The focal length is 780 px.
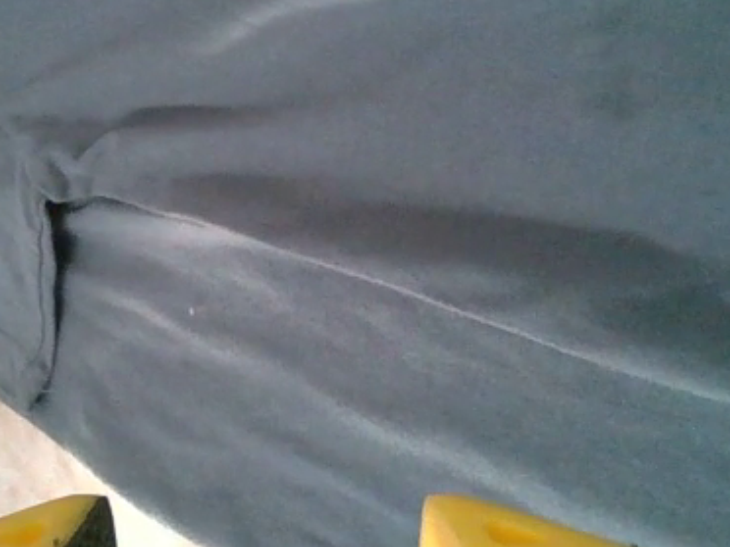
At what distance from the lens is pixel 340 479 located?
227 millimetres

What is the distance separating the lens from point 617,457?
17.8cm

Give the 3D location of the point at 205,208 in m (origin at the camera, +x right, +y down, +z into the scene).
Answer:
(-0.050, -0.020, 0.238)

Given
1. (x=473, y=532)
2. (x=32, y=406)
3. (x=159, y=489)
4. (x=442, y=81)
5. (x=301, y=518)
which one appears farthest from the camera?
(x=32, y=406)

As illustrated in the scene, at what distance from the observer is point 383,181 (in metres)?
0.204

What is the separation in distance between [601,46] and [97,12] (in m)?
0.185

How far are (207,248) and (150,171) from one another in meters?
0.036

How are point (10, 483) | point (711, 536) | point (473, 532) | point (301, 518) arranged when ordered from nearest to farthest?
point (473, 532) → point (711, 536) → point (301, 518) → point (10, 483)

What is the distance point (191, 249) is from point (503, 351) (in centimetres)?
11.1

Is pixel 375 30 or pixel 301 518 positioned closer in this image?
pixel 375 30

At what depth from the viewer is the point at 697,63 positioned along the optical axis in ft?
0.514

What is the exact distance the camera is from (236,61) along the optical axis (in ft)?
0.750

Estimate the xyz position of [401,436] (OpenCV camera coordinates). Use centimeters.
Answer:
(0.9, 4.4, 21.2)

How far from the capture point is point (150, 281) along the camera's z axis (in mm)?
266

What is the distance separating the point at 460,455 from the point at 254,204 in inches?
3.66

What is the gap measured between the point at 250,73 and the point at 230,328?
0.080 meters

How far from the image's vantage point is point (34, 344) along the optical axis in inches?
12.34

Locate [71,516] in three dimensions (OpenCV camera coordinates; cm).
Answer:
(-3.2, 2.6, 8.1)

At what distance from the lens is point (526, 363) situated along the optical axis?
0.188 m

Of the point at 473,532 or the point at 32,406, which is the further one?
the point at 32,406

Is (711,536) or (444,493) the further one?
(444,493)

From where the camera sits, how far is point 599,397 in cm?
17.9
